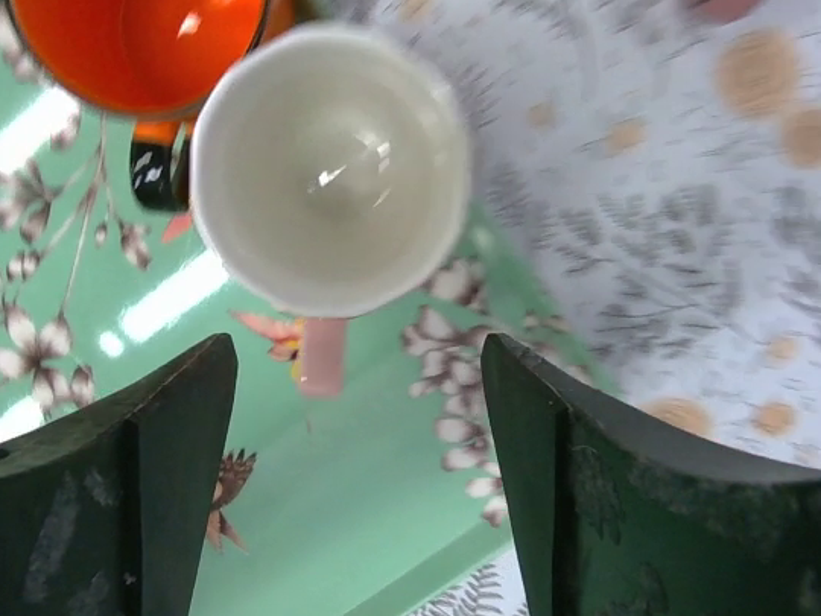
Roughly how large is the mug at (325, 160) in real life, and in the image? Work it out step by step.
True size ≈ 8.0 cm
Endpoints: (255, 52), (409, 289)
Apparent size = √((409 - 255)² + (289 - 52)²) = 283 px
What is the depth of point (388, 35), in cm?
27.5
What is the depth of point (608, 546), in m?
0.07
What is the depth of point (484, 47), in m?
0.28
